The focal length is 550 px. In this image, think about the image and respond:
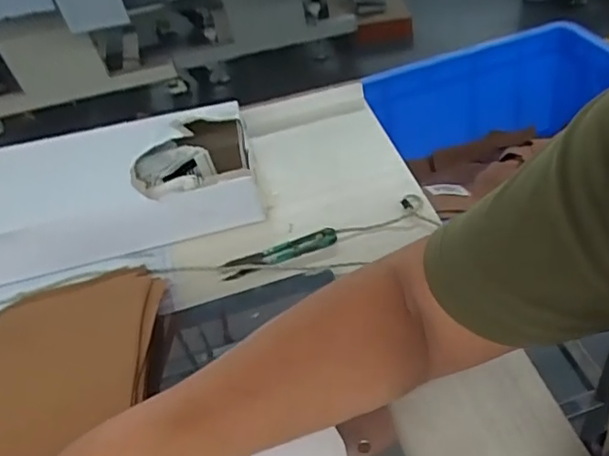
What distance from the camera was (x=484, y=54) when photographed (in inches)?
33.36

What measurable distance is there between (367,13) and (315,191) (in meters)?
2.390

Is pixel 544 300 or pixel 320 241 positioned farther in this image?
pixel 320 241

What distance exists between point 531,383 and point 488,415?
0.042m

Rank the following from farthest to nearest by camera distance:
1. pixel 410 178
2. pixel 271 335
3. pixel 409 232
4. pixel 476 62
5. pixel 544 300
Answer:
pixel 476 62 > pixel 410 178 > pixel 409 232 > pixel 271 335 > pixel 544 300

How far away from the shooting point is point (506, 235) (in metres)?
0.288

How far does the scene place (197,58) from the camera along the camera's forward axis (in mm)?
2830

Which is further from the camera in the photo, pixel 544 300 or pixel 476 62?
pixel 476 62

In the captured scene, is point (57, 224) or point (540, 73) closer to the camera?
point (57, 224)

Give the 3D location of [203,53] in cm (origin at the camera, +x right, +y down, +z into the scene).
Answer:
(-45.2, -81.3, 279.9)

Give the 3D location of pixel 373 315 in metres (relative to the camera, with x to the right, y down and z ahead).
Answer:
(0.043, 0.054, 0.337)

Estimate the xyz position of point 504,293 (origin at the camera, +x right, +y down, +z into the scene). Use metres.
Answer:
(0.110, 0.036, 0.289)

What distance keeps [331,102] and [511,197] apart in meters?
0.434

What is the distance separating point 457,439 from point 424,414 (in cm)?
2.9

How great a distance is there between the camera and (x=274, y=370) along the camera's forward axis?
0.321m

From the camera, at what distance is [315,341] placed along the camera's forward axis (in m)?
0.331

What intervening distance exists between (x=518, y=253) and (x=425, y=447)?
0.508 feet

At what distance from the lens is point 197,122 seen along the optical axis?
610 mm

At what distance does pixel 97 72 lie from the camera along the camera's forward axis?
260.7 cm

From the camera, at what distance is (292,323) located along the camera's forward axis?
13.53 inches

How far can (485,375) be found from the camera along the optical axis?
373 mm

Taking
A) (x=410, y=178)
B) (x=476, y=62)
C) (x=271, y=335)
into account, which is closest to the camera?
(x=271, y=335)

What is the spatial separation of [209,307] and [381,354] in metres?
0.181
